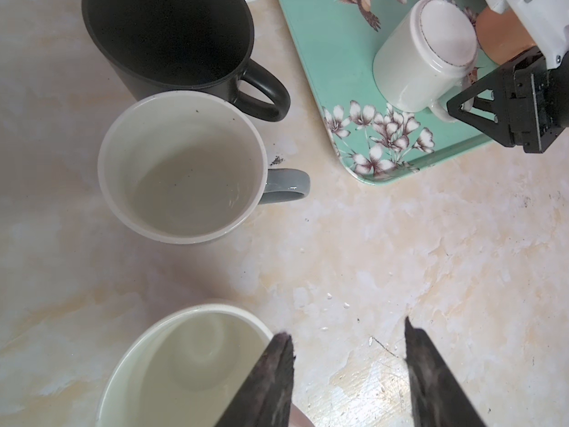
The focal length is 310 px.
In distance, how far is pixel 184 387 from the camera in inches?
10.13

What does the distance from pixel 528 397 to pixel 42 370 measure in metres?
0.44

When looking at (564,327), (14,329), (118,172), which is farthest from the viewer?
(564,327)

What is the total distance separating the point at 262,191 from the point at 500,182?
0.34 m

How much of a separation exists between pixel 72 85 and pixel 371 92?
26.6cm

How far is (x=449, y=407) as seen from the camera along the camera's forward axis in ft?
0.22

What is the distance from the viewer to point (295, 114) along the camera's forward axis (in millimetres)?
303

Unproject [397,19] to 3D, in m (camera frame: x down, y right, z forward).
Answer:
(-0.228, 0.141, 0.340)

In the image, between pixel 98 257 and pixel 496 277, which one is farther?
pixel 496 277

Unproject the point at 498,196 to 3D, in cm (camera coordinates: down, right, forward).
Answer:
(-1.9, 27.2, 34.2)

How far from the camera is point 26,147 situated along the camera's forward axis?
0.847ft

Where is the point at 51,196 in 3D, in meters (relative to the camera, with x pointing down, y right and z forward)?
(-0.014, -0.162, 0.257)

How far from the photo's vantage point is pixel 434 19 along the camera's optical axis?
0.833 ft

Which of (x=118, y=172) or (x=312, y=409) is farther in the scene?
(x=312, y=409)

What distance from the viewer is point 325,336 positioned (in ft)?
0.92

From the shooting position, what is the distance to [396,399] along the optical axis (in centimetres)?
28.5

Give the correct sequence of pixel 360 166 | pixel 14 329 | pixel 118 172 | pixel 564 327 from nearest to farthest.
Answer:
pixel 118 172
pixel 14 329
pixel 360 166
pixel 564 327

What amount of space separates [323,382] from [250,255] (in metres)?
0.12

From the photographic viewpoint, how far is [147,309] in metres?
0.26

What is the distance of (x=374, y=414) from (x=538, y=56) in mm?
319

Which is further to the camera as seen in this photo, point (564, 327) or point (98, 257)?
point (564, 327)

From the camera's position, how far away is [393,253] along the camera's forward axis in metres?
0.30

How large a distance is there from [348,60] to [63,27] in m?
0.25
